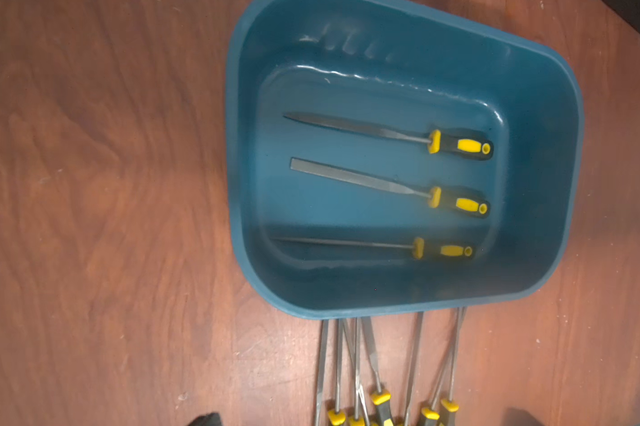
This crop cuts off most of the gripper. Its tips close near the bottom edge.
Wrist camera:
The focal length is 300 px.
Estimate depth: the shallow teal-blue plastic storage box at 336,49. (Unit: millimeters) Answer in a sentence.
Seen from the camera, the shallow teal-blue plastic storage box at 336,49 lies at a depth of 200 millimeters.
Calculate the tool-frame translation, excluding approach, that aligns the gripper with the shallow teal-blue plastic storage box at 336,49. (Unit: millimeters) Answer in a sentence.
Aligning the claw with the shallow teal-blue plastic storage box at 336,49 in the gripper's frame takes 19 millimeters left and 108 millimeters up.
